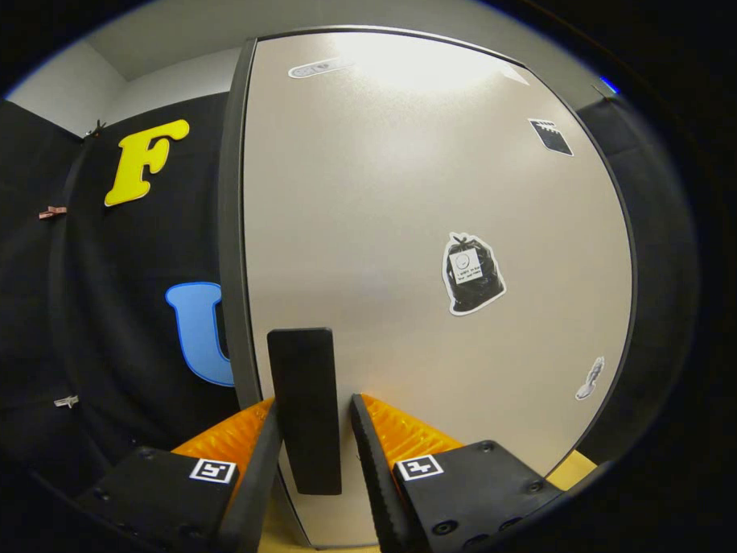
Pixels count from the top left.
(1) Estimate the camera's range to the surface at (208,126).
Options: 51.3 centimeters | 23.9 centimeters | 11.2 centimeters | 5.2 centimeters
Solution: 51.3 centimeters
(2) In this picture, how far from the camera is the surface at (212,106)?
Options: 183.7 centimeters | 97.3 centimeters | 51.6 centimeters | 27.3 centimeters
Solution: 51.6 centimeters
(3) Length of the straight line joining the surface at (212,106) and the surface at (149,188)?
Options: 34.7 centimeters | 64.8 centimeters | 18.6 centimeters
Solution: 34.7 centimeters
(4) How far apart, point to point, are the surface at (171,274) and the surface at (216,291)?
Options: 12.3 centimeters | 20.9 centimeters | 7.2 centimeters | 35.6 centimeters
Solution: 12.3 centimeters
(5) What's the range from the camera to the surface at (194,397)?
Options: 9.4 centimeters | 45.7 centimeters | 27.0 centimeters | 15.9 centimeters
Solution: 45.7 centimeters
(6) depth from camera for the surface at (216,291)
Options: 49.8 centimeters | 22.1 centimeters | 33.2 centimeters | 14.8 centimeters
Solution: 49.8 centimeters
